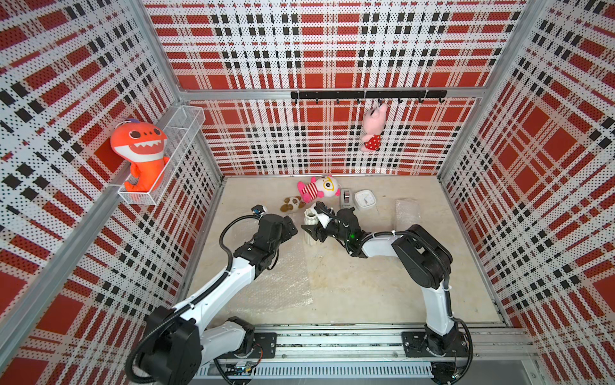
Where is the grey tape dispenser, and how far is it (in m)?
(347, 194), 1.090 m
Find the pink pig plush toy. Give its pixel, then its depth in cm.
(374, 120), 92.6 cm
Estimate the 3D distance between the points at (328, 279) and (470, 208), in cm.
71.3
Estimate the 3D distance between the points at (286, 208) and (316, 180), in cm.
19.7
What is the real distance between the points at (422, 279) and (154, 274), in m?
0.841
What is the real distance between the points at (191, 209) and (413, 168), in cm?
109.8
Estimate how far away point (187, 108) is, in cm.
90.4
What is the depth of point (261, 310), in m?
0.816
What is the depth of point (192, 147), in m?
1.048
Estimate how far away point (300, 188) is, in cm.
111.3
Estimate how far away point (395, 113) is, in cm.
101.1
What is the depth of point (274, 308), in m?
0.819
